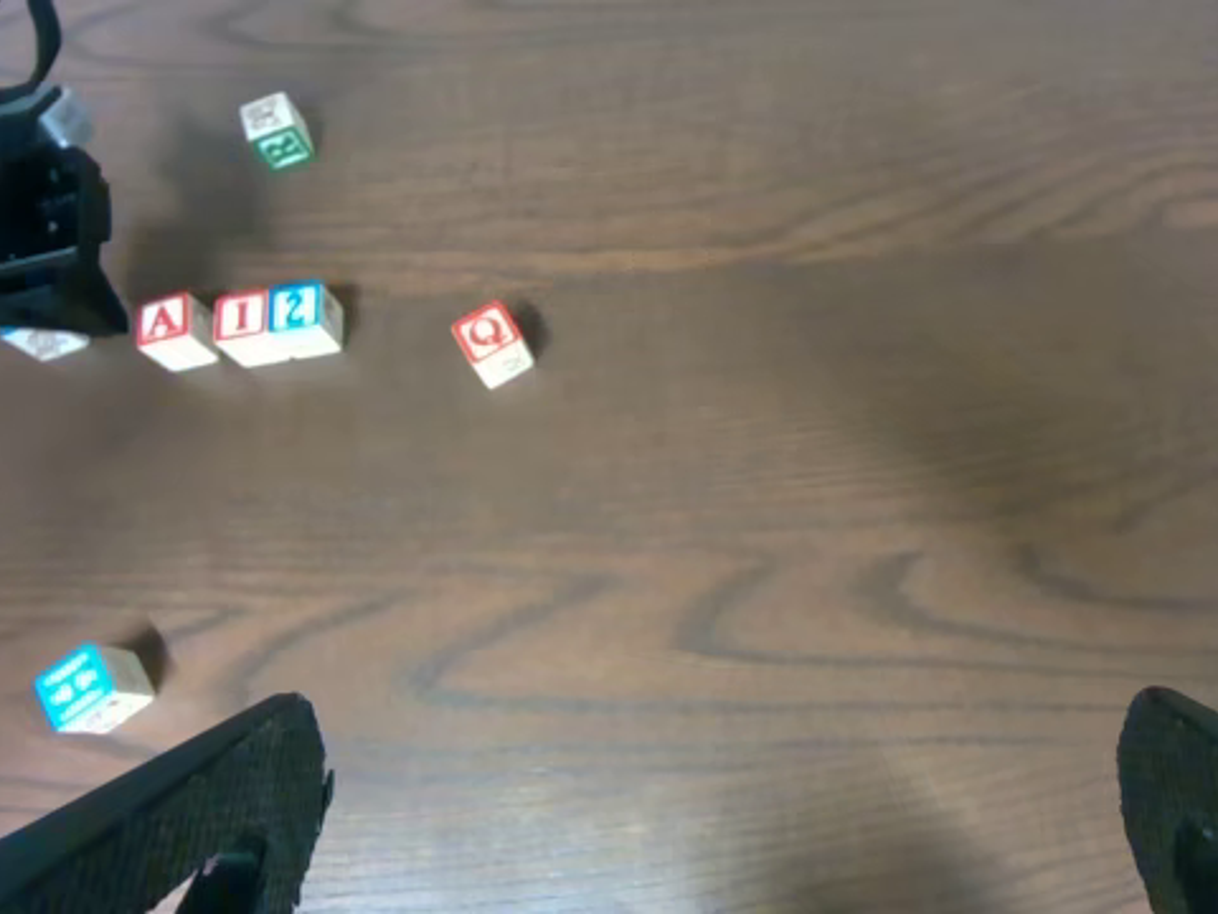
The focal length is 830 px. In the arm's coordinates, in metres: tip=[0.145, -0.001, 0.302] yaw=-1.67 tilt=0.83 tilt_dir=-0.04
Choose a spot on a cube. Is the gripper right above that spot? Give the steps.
Cube: pixel (92, 689)
Going straight down, the gripper lands at: (750, 787)
Gap right in the image: about -0.310 m
Gap up in the image: about 0.039 m
Image right, in the arm's axes = (cos(yaw), sin(yaw)) = (cos(-1.67), sin(-1.67)) = (-0.099, -0.995)
Image up, in the arm's axes = (-sin(yaw), cos(yaw)) = (0.995, -0.099)
Move = gap right * image right + gap up * image up = -0.310 * (-0.099, -0.995) + 0.039 * (0.995, -0.099) = (0.069, 0.305) m
Target = tip + move = (0.145, -0.001) + (0.069, 0.305) = (0.214, 0.304) m
Length of the move = sqrt(0.069^2 + 0.305^2) = 0.313 m
Lined up (within 0.02 m)? 0.313 >= 0.02, so no
